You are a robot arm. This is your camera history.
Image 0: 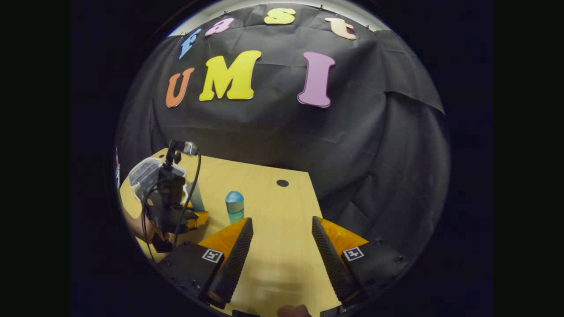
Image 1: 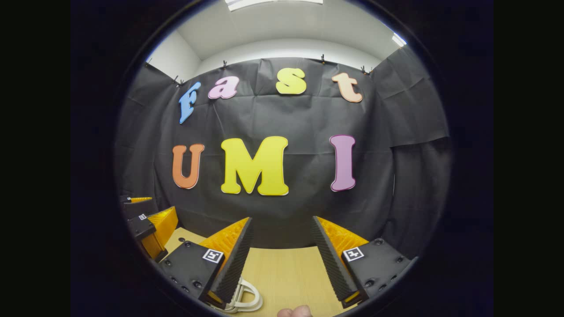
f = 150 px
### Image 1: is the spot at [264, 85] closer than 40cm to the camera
Nope.

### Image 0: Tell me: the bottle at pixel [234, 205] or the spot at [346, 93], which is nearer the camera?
That would be the bottle at pixel [234, 205].

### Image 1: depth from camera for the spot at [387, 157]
Maybe 73.2cm.

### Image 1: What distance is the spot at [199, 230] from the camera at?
Depth: 79.7cm.

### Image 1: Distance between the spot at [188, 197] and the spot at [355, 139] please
That's roughly 110.6cm.

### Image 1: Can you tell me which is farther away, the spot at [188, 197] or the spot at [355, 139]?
I'd go with the spot at [188, 197].

